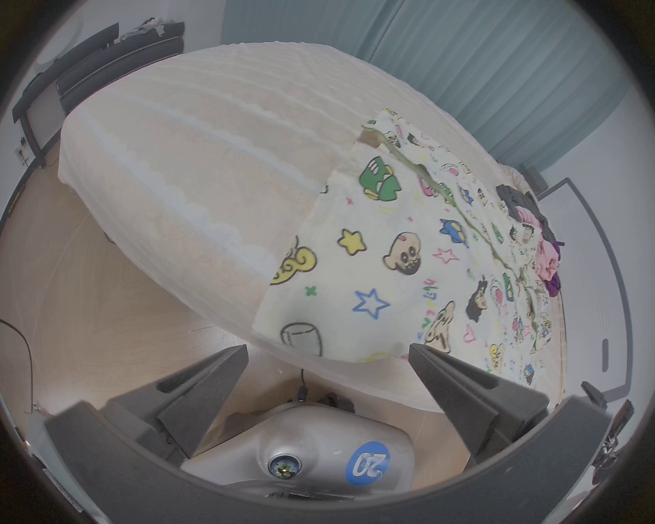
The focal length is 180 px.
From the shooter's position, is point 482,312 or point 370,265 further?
point 482,312

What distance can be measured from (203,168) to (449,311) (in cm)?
24.9

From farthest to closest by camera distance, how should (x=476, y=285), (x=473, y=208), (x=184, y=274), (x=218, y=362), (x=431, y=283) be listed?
(x=473, y=208) → (x=476, y=285) → (x=431, y=283) → (x=184, y=274) → (x=218, y=362)

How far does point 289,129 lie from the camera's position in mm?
170

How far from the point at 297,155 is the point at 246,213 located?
0.083 m

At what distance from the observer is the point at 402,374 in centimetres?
12.4

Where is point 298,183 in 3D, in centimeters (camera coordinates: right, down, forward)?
(-2.3, -6.5, 13.9)

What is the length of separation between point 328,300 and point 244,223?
7.8 cm

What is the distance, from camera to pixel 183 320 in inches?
15.80

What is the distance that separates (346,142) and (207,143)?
158 millimetres

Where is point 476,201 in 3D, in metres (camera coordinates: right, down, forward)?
(0.299, -0.120, 0.276)

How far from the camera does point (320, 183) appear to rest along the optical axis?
14.7cm

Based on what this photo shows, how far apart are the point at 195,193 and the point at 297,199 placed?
80 mm

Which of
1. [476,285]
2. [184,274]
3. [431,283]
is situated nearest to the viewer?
[184,274]

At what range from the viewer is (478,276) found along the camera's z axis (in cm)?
17.7

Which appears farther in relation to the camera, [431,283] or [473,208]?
[473,208]

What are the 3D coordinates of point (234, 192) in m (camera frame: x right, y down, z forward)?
(-0.069, -0.052, 0.118)

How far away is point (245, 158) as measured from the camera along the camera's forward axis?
132mm

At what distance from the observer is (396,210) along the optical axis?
16.0 cm

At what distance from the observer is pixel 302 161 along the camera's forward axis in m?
0.152

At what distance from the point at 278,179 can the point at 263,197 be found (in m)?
0.022

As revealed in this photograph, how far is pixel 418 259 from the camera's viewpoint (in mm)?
147
